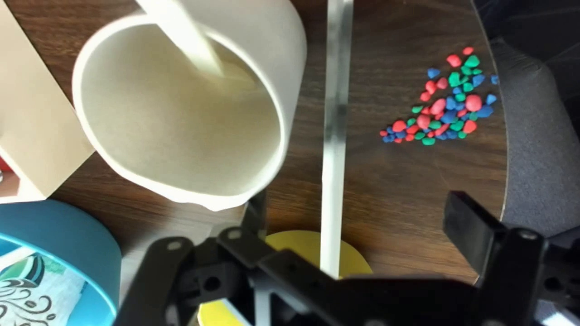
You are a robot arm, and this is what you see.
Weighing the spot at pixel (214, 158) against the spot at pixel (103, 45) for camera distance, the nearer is the spot at pixel (103, 45).
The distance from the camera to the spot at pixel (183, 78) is 0.17 metres.
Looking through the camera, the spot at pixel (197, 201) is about 0.15 metres away.
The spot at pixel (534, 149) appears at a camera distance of 0.96 metres.
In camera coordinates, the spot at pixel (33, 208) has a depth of 0.28 metres.
